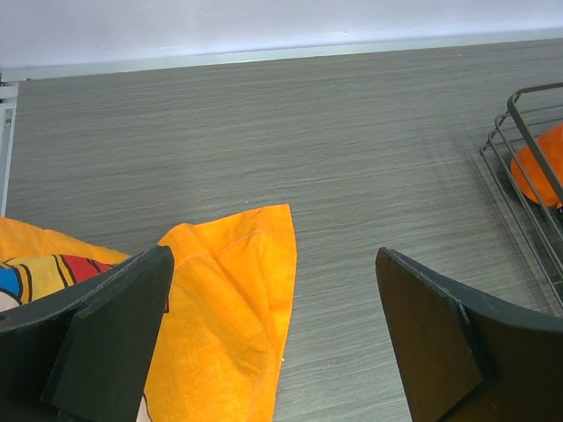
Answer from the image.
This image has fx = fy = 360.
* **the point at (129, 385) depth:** 0.11 m
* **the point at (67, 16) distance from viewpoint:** 0.45 m
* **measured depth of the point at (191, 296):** 0.31 m
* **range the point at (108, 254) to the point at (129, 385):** 0.24 m
